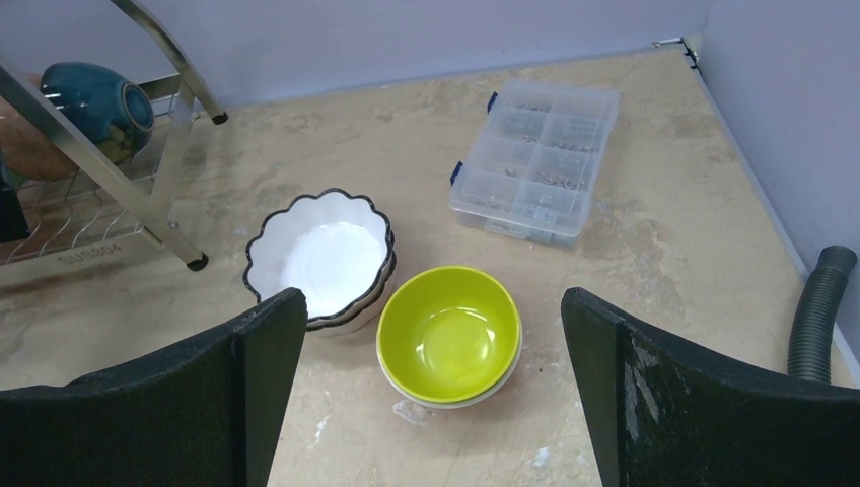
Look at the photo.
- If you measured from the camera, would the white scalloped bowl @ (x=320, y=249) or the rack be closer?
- The white scalloped bowl.
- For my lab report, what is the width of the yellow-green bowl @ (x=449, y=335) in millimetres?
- 114 millimeters.
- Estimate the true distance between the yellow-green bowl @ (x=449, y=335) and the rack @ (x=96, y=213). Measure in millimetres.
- 516 millimeters.
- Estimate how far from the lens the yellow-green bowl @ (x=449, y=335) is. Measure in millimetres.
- 388 millimeters.
